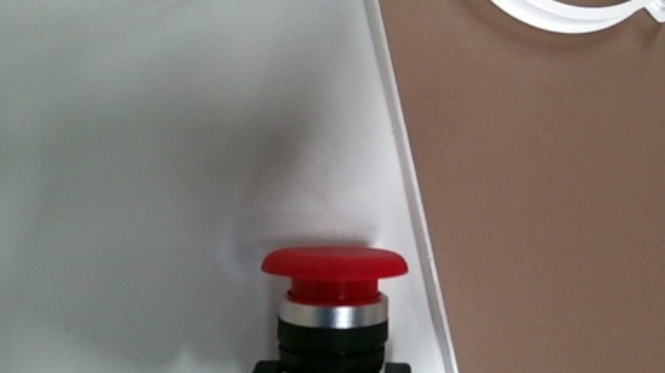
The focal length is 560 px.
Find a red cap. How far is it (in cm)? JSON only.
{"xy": [332, 276], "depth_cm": 13.7}
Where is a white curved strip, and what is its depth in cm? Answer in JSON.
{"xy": [662, 0], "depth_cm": 35.0}
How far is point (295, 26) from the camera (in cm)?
18.1
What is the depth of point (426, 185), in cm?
32.8
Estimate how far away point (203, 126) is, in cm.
17.6
